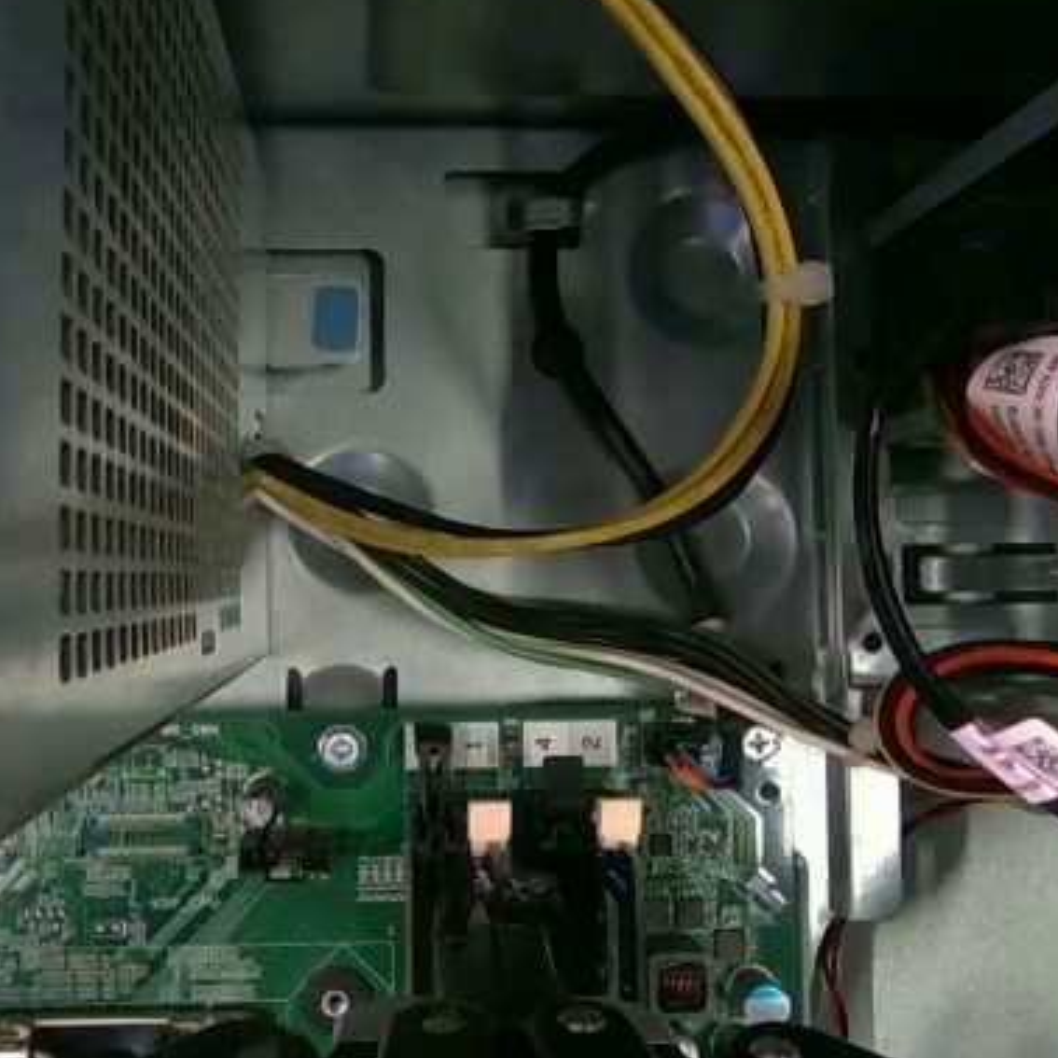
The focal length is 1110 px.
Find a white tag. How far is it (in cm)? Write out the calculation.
Pixel: (1017, 387)
Edge pixels: (1015, 445), (1025, 339)
Size in pixels = √((1025 - 1015)² + (445 - 339)²) = 106 px
Real size ≈ 1.4 cm
Depth = focal length × real size / size in pixels = 1110 × 1.4 / 106 = 14.7 cm
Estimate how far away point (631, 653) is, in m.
0.192
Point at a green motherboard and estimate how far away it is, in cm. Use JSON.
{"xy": [219, 874], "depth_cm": 19.1}
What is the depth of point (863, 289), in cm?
20.5
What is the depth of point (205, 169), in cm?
13.8
